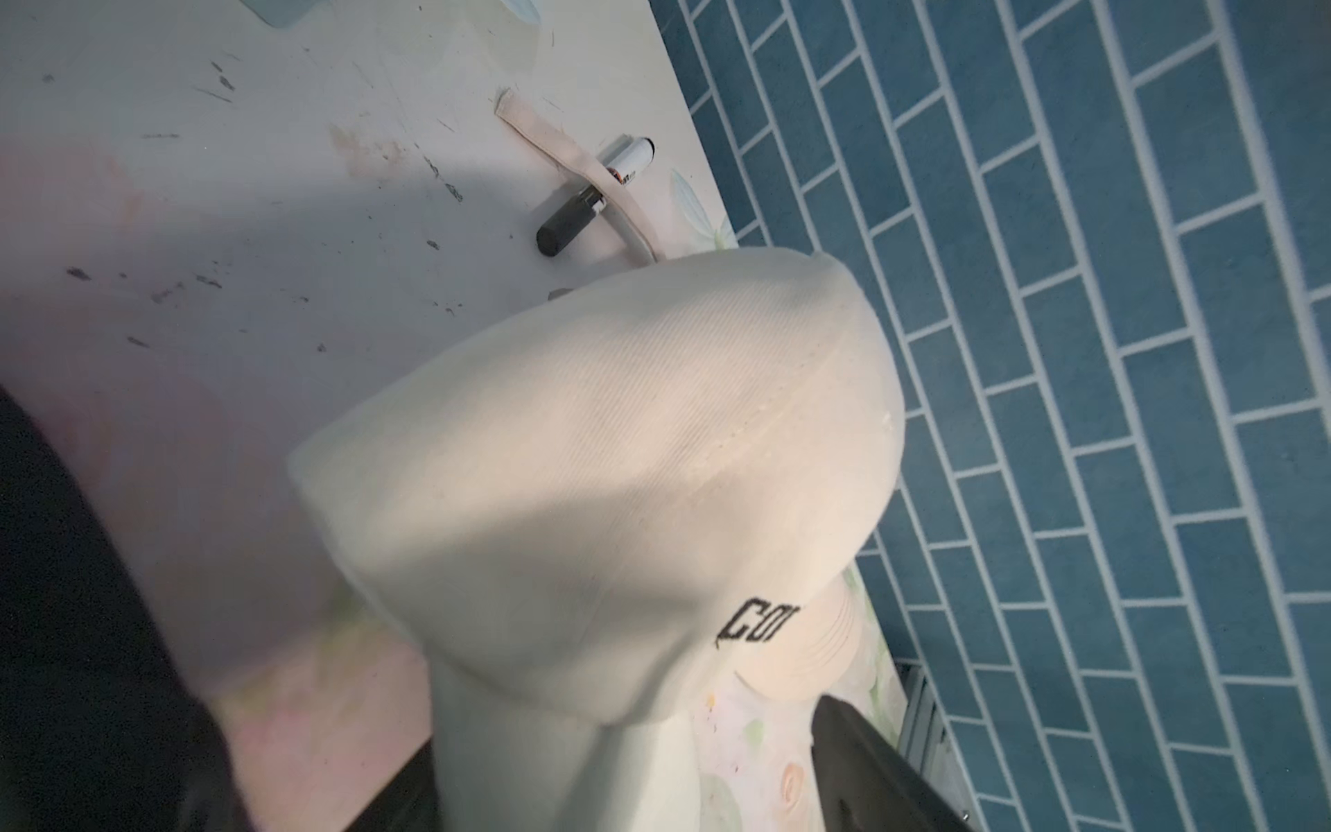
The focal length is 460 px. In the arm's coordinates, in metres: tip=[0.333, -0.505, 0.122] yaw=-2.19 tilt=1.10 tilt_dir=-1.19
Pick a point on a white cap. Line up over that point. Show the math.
White cap: at (695, 394)
Where the gripper would land: (434, 685)
Offset right in the picture ~ -0.013 m, after correcting for the viewing angle (in raw pixels, the point is right of the landing spot)
Offset up in the picture ~ 0.053 m
Picture right, in the arm's axes = (cos(yaw), sin(yaw)) = (cos(-2.19), sin(-2.19)) = (-0.580, -0.814)
Picture up, in the arm's axes = (-sin(yaw), cos(yaw)) = (0.814, -0.580)
Move = offset right * picture right + offset up * picture up = -0.013 * (-0.580, -0.814) + 0.053 * (0.814, -0.580) = (0.051, -0.020) m
New position = tip + move = (0.333, -0.505) + (0.051, -0.020) = (0.384, -0.525) m
Length of the move = sqrt(0.051**2 + (-0.020)**2) = 0.055 m
Lined up to begin with (within 0.02 m)? 0.055 >= 0.02, so no
